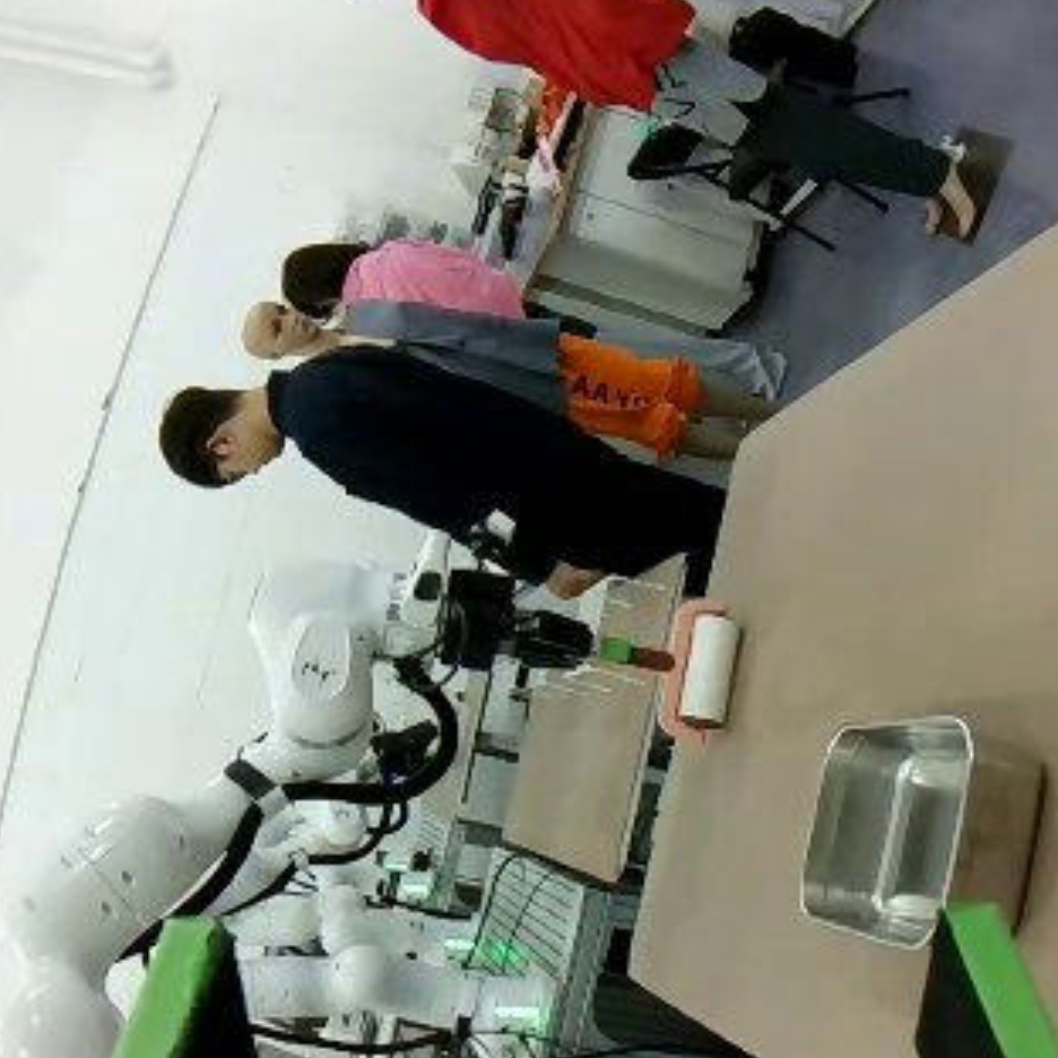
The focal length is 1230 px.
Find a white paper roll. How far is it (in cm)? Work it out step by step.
Location: (710, 669)
Edges: (700, 727), (718, 617)
Size in the image = sqrt((718 - 700)^2 + (727 - 617)^2) = 111 px
True size ≈ 10.6 cm
Depth = focal length * true size / size in the image = 1230 * 10.6 / 111 = 117.5 cm
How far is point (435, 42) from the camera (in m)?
4.859
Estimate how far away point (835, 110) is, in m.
2.685
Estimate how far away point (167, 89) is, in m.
5.234
